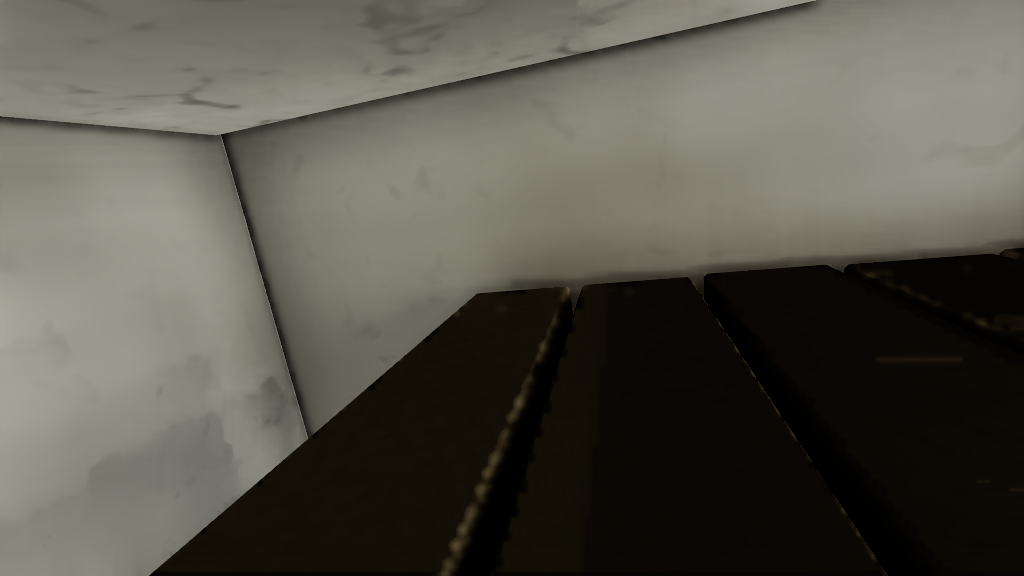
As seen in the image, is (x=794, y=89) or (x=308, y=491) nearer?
(x=308, y=491)

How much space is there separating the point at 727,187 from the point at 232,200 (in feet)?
0.989

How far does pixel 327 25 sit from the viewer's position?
13.4cm

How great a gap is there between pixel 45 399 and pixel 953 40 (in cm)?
41.9

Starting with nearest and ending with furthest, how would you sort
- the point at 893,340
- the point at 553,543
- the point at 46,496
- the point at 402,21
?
the point at 553,543
the point at 893,340
the point at 402,21
the point at 46,496

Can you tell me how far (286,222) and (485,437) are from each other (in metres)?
0.253

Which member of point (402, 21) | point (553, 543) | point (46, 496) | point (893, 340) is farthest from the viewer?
point (46, 496)

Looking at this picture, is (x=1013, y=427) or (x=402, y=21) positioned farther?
(x=402, y=21)

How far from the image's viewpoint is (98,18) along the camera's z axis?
0.111 m

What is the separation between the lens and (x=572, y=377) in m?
0.112

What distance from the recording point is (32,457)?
17.8 cm

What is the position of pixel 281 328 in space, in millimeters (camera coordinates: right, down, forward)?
(-169, 30, 307)

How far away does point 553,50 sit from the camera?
0.194m

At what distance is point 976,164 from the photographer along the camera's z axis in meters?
0.185

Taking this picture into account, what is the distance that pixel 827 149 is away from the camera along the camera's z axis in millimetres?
197

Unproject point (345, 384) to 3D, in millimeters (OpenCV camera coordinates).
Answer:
(-122, 70, 306)

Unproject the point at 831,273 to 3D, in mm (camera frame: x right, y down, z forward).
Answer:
(127, -6, 167)

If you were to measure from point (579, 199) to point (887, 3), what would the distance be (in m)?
0.152

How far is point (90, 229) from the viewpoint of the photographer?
20.3 centimetres

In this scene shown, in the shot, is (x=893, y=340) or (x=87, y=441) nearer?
(x=893, y=340)

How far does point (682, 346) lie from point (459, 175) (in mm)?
169

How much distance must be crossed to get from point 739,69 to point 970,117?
3.83 inches

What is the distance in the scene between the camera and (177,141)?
0.808ft
